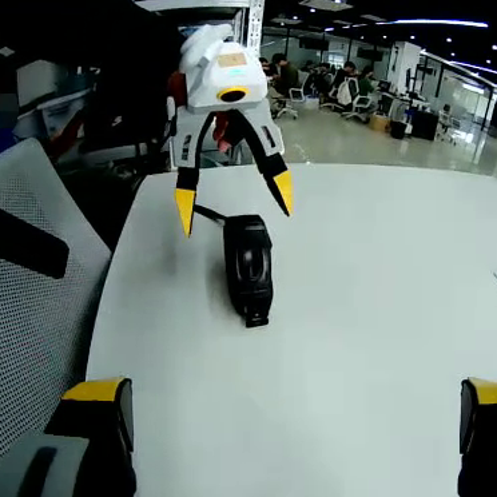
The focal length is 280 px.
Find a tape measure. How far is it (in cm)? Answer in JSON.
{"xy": [247, 265], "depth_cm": 26.3}
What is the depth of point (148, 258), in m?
0.35
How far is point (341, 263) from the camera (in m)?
0.38
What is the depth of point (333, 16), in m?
4.61
